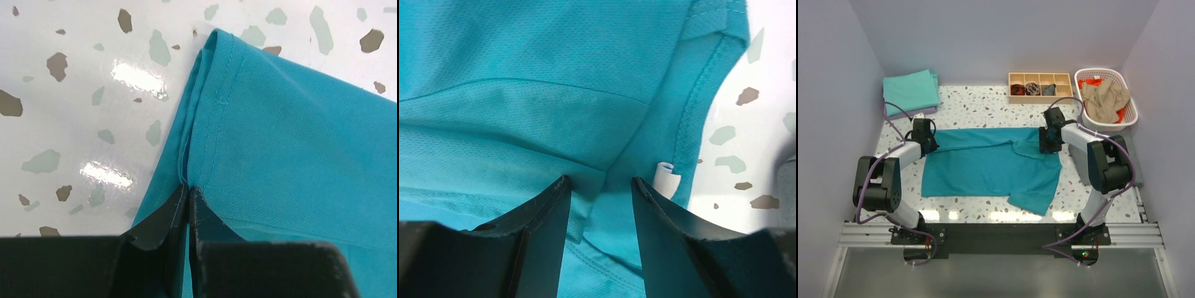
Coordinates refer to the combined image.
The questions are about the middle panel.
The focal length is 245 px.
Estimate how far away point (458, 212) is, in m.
0.165
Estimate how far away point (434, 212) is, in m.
0.168
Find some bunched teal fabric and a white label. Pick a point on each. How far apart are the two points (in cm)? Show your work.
Bunched teal fabric: pixel (554, 74), depth ≈ 11.9 cm
White label: pixel (667, 177), depth ≈ 13.9 cm
Difference in the image plane ≈ 8.0 cm
Depth difference = 13.9 − 11.9 = 2.0 cm
Straight-line distance = √(difference in the image plane² + depth difference²) = √(8.0² + 2.0²) = 8.2 cm
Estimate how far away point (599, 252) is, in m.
0.180
